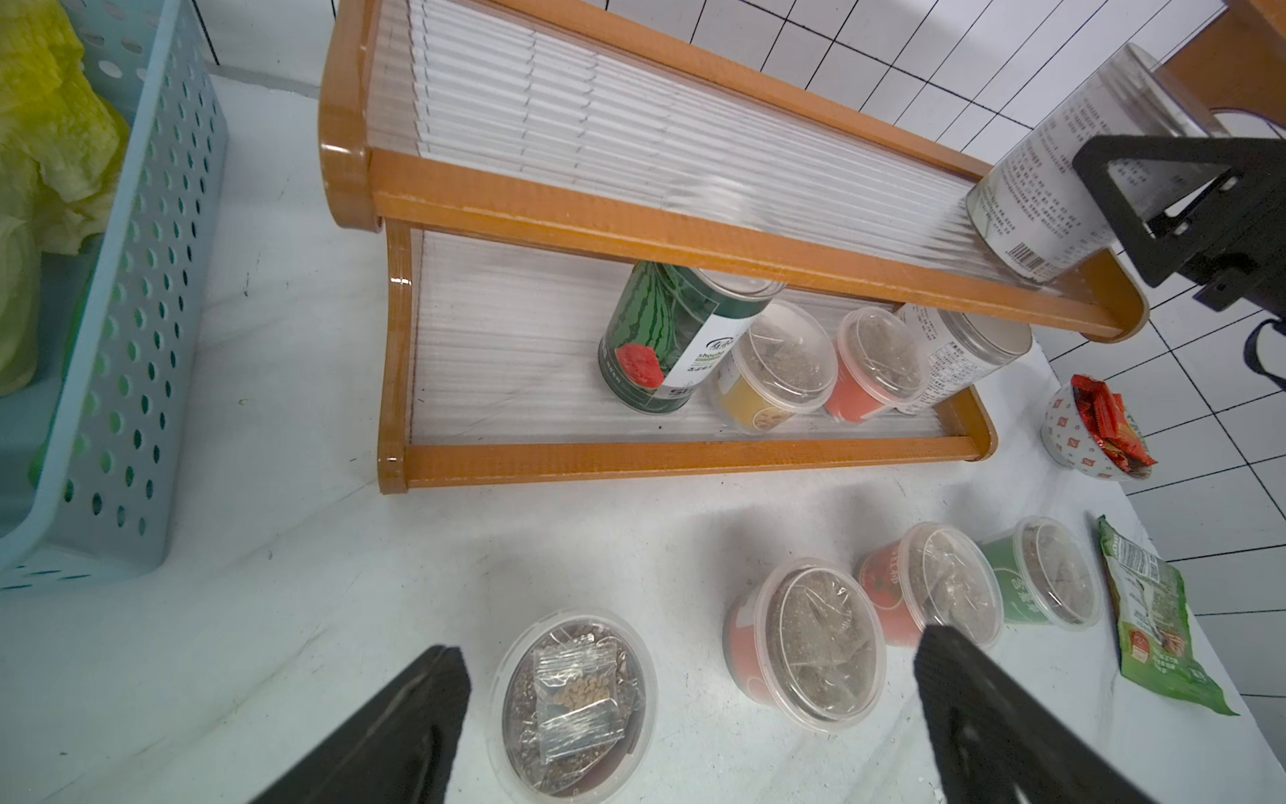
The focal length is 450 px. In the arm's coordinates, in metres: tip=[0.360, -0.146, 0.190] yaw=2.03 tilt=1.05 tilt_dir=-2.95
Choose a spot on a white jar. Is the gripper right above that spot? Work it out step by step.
White jar: pixel (1043, 188)
Where the gripper would land: (546, 667)
Gap right in the picture ≈ 0.239 m
Gap up in the picture ≈ 0.233 m
Picture right, in the arm's axes = (cos(yaw), sin(yaw)) = (cos(2.03), sin(2.03)) = (-0.443, 0.896)
Picture up, in the arm's axes = (-sin(yaw), cos(yaw)) = (-0.896, -0.443)
Move = gap right * picture right + gap up * picture up = 0.239 * (-0.443, 0.896) + 0.233 * (-0.896, -0.443) = (-0.315, 0.111) m
New position = tip + move = (0.360, -0.146) + (-0.315, 0.111) = (0.045, -0.035) m
Distance to move = sqrt((-0.315)^2 + 0.111^2) = 0.334 m
Lined up (within 0.02 m)? 0.334 >= 0.02, so no
